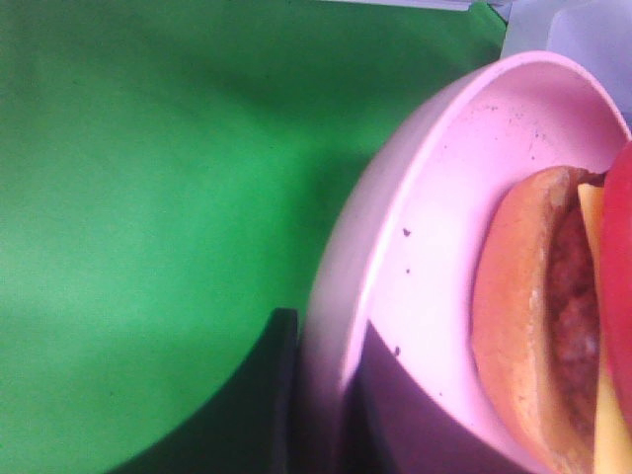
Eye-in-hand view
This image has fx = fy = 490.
(1) Range to the point at (420, 148), in centimetres?
Solution: The camera is 10.1 centimeters from the point at (420, 148).
(2) Range to the point at (285, 213), in centimetres?
Solution: The camera is 21.5 centimeters from the point at (285, 213).
(3) Range to the point at (382, 206), in centimetres?
Solution: The camera is 9.7 centimeters from the point at (382, 206).
(4) Range to the point at (41, 142), in centimetres?
Solution: The camera is 15.9 centimeters from the point at (41, 142).
